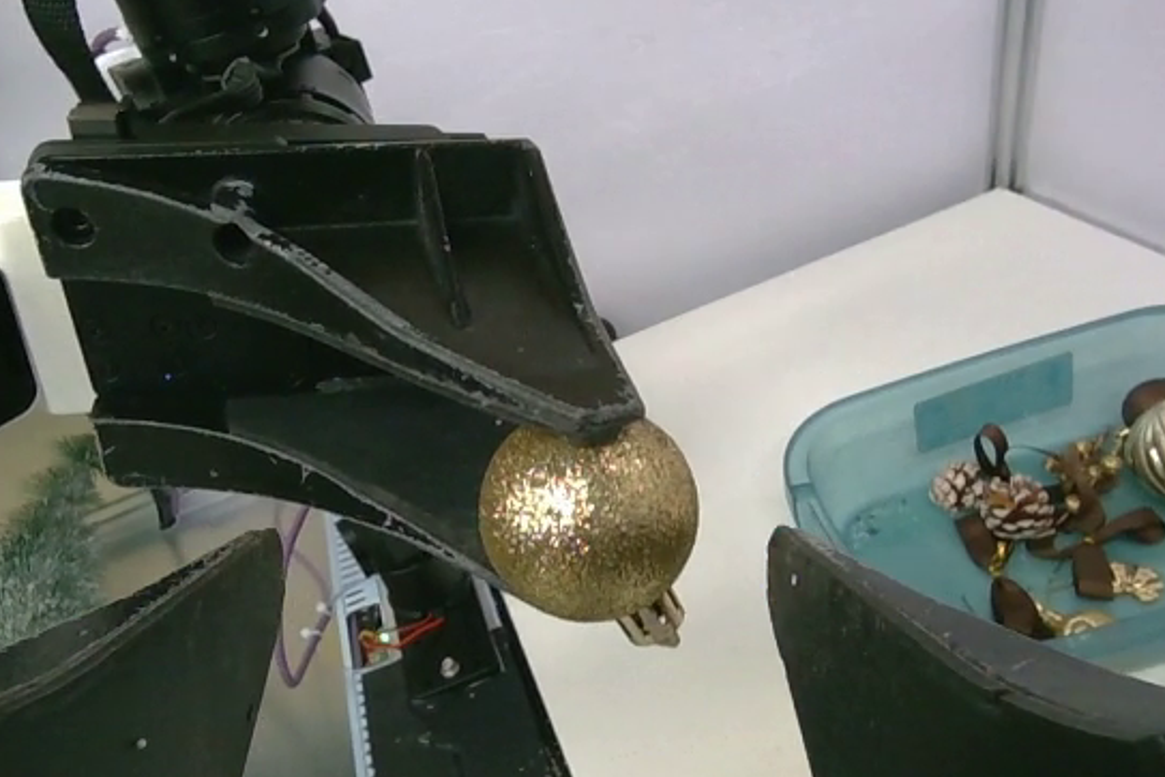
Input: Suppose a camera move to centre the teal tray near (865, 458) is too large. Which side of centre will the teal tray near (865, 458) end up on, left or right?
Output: Left
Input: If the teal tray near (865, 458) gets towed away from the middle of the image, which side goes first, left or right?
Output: Right
